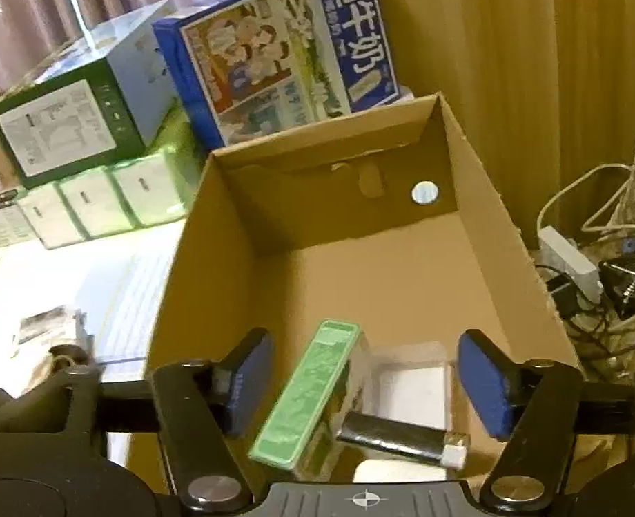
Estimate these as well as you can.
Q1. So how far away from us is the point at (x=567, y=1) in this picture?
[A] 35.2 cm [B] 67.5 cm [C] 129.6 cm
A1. B

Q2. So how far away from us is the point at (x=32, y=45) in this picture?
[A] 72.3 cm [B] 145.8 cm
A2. B

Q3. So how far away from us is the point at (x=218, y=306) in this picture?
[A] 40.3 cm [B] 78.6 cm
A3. A

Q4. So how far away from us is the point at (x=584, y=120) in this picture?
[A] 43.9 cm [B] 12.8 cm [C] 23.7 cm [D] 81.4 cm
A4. D

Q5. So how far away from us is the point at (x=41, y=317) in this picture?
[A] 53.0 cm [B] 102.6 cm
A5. A

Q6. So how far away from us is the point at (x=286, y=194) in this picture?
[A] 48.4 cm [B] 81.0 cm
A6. A

